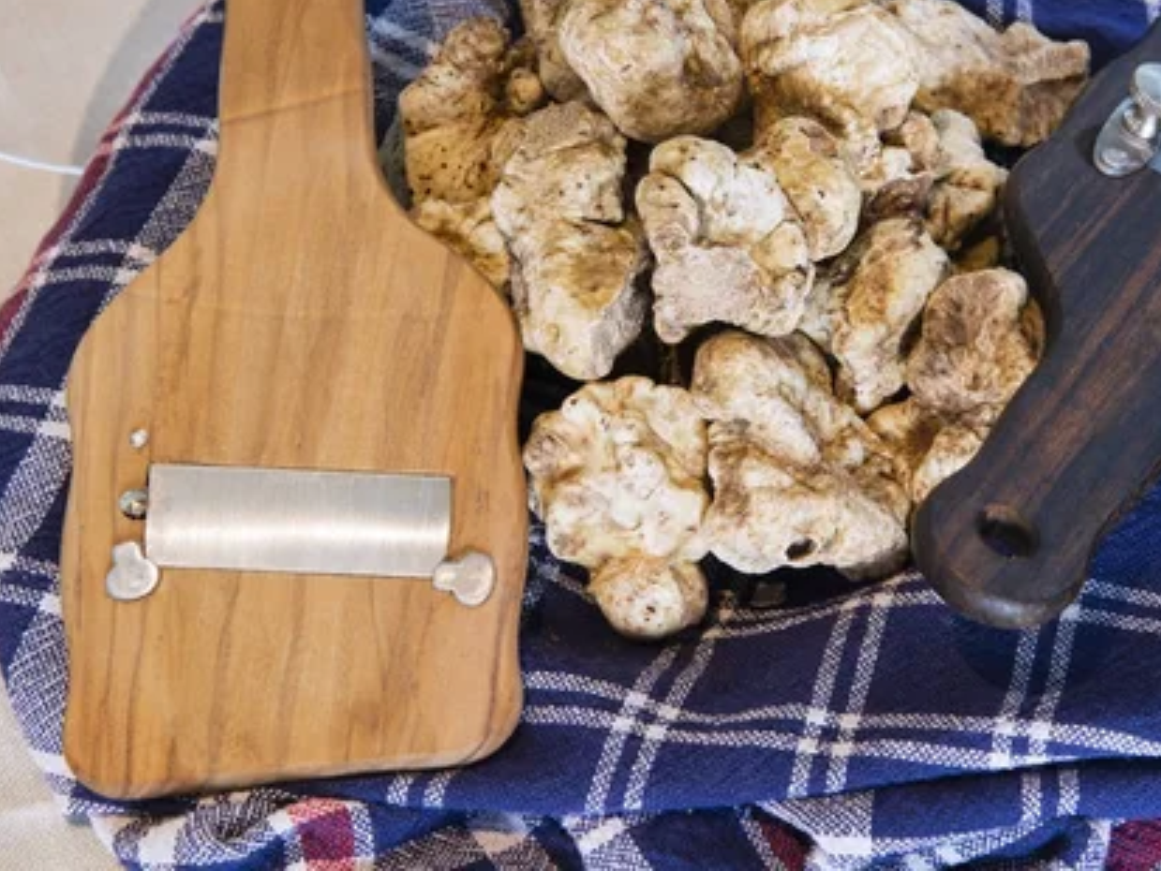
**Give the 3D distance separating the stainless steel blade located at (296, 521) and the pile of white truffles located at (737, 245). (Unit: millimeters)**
132 millimeters.

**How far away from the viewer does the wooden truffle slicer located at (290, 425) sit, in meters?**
0.731 meters.

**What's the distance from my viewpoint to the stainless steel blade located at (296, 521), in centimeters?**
72.1 centimeters.

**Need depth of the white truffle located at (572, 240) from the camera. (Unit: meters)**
0.727 meters.

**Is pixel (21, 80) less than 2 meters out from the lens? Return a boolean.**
True

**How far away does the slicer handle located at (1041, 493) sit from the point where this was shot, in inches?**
28.1 inches.

